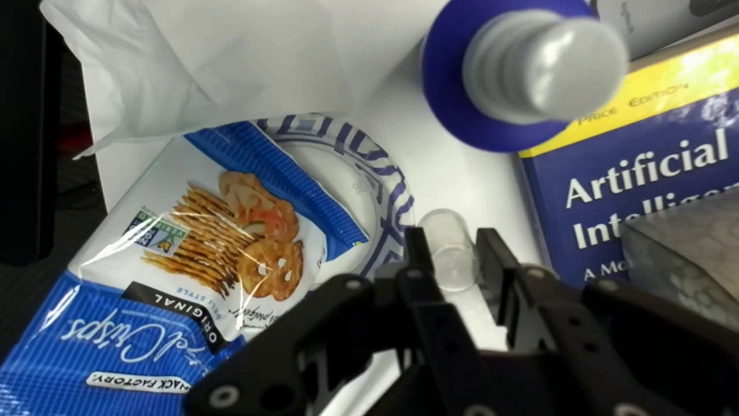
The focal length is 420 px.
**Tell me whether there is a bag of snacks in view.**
Yes, there is a bag of snacks on the left.

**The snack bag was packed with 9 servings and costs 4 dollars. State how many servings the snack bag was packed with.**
9 servings

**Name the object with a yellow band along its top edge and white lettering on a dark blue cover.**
A book on artificial intelligence.

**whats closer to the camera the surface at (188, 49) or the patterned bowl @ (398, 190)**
surface at (188, 49)

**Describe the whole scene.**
A black gripper reaches over a white surface toward a small clear object. A blue and white bag of pretzel crisps lies over a patterned plate on the left, while a blue book and a blue container with a white cap are on the right. A crumpled white sheet or bag sits at the upper left.

